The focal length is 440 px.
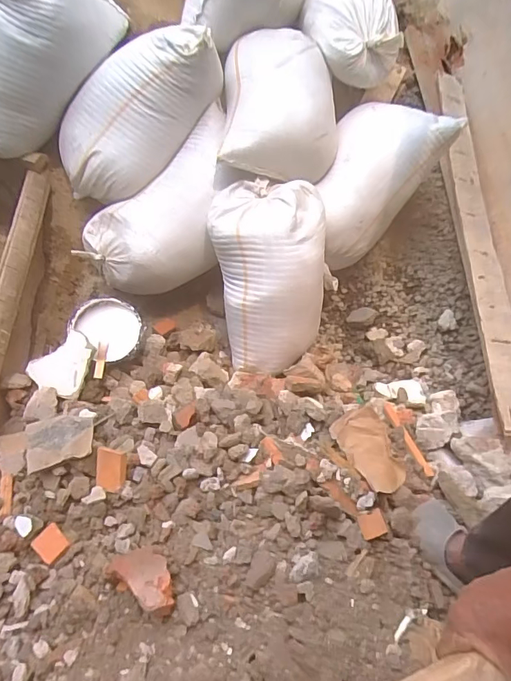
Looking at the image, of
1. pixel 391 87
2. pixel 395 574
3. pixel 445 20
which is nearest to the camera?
pixel 395 574

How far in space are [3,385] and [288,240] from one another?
0.773 meters

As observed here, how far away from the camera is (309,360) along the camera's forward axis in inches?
45.02

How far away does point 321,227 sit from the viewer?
111.1cm

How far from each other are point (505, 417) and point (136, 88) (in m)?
1.227

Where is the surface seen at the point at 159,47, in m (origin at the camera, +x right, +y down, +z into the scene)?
(-0.232, -0.712, 1.064)

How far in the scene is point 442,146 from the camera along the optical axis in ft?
3.914

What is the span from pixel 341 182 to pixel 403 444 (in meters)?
0.699

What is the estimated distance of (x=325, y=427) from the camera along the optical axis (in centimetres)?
105.4

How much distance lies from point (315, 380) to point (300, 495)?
12.75 inches

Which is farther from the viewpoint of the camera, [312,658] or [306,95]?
[306,95]

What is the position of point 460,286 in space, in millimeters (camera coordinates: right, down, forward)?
(657, -171, 1399)

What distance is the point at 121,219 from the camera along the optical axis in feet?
3.775

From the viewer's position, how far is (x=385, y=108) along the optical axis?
48.09 inches

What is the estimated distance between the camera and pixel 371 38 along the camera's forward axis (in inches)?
46.14

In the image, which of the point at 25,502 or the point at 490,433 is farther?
the point at 490,433

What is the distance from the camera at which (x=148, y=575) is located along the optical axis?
700mm

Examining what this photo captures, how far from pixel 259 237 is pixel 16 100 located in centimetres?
69.5

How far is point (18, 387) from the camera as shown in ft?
3.548

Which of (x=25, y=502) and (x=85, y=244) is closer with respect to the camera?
(x=25, y=502)

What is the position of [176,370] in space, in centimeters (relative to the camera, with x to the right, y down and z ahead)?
(-20.4, 7.8, 113.1)

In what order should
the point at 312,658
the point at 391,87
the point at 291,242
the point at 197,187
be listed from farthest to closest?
the point at 391,87
the point at 197,187
the point at 291,242
the point at 312,658

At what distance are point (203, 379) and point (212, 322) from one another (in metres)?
0.290
